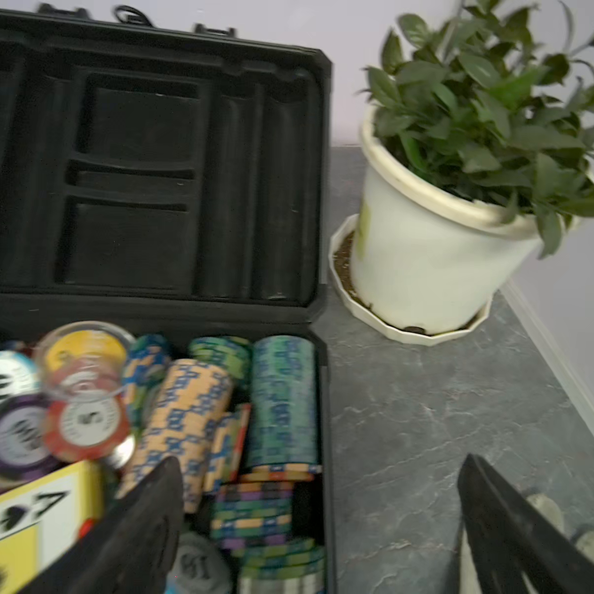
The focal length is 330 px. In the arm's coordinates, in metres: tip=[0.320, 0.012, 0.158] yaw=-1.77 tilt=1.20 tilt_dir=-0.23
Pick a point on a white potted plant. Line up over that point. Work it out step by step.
White potted plant: at (482, 141)
Spot straight below the gripper: (301, 534)
Error right in the picture ≈ 0.083 m
Error up in the picture ≈ 0.149 m
Picture right, in the arm's axes = (cos(yaw), sin(yaw)) = (cos(-1.77), sin(-1.77)) = (-0.198, -0.980)
Picture up, in the arm's axes = (-sin(yaw), cos(yaw)) = (0.980, -0.198)
Move = error right * picture right + error up * picture up = 0.083 * (-0.198, -0.980) + 0.149 * (0.980, -0.198) = (0.130, -0.111) m
Goal = tip + move = (0.320, 0.012) + (0.130, -0.111) = (0.450, -0.099) m
Length of the move = sqrt(0.130^2 + (-0.111)^2) = 0.171 m
Already lined up (within 0.02 m)? 0.171 >= 0.02, so no
